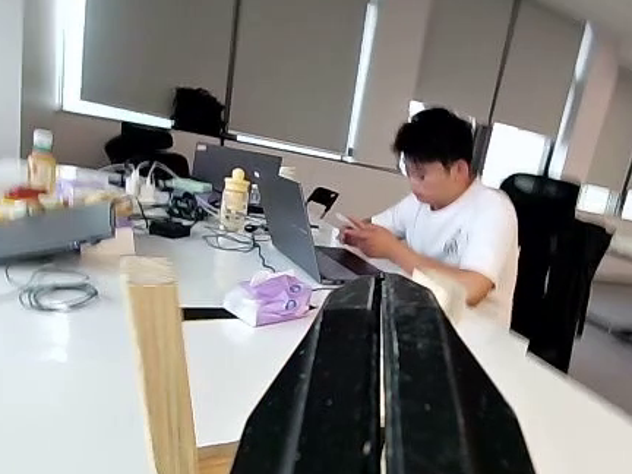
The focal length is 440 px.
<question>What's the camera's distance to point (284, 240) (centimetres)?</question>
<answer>about 107.5 centimetres</answer>
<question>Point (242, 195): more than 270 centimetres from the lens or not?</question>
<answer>no</answer>
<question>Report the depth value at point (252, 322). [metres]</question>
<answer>about 0.682 metres</answer>
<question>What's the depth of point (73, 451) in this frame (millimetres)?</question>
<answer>about 384 millimetres</answer>
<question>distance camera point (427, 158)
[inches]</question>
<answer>about 45.2 inches</answer>
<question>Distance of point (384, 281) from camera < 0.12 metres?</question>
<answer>yes</answer>
